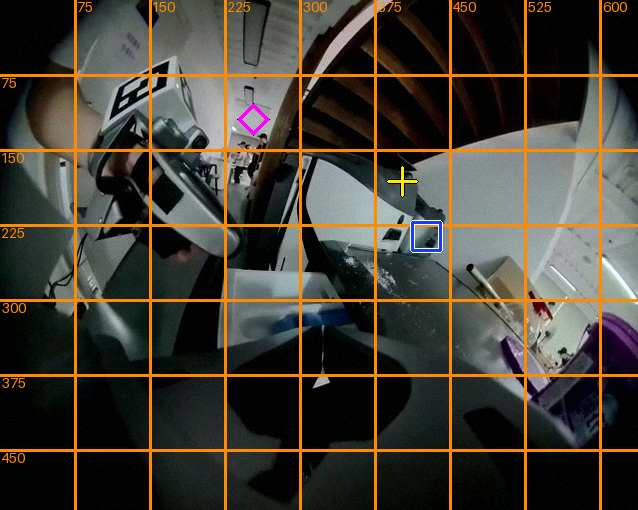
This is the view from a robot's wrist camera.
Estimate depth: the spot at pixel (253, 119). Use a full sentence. The spot at pixel (253, 119) appears at a camera distance of 321.3 cm.
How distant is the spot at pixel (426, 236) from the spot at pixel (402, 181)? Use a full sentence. The distance from the spot at pixel (402, 181) to the spot at pixel (426, 236) is 67.5 cm.
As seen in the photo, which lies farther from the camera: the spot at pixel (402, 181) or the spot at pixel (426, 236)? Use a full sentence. Comparing how far the spot at pixel (402, 181) and the spot at pixel (426, 236) are from the camera, the farther is the spot at pixel (426, 236).
